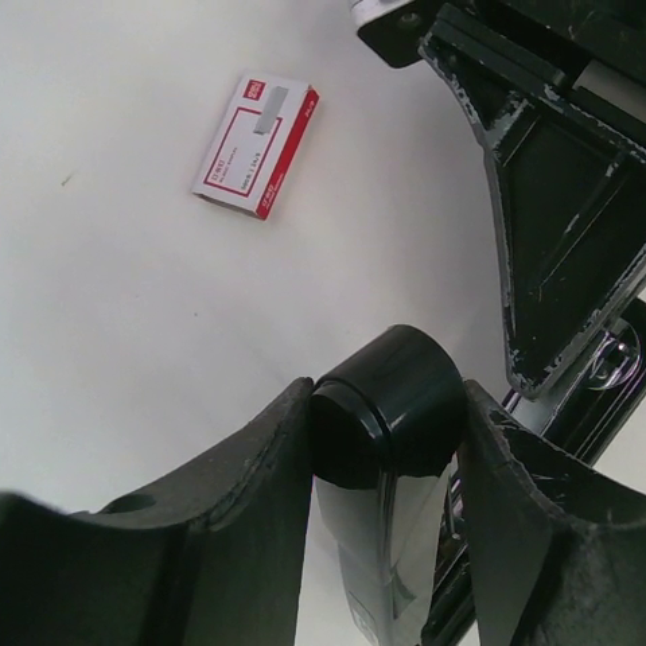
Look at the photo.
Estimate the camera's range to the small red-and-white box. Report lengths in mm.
281 mm, roughly.
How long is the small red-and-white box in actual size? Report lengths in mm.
Probably 68 mm.
